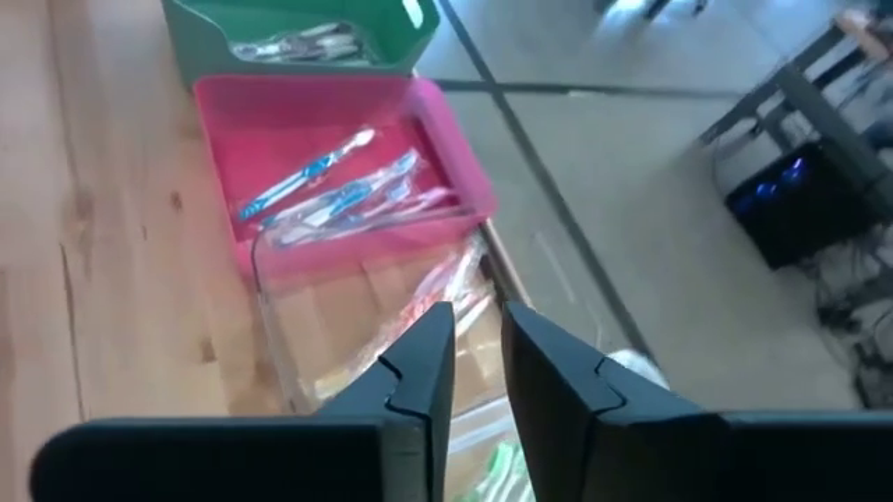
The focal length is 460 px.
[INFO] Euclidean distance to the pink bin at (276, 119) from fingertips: 43.7 cm.
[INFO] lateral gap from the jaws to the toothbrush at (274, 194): Left 17.4 cm.
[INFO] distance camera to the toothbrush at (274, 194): 43.3 cm.
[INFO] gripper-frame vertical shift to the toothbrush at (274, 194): Down 4.9 cm.
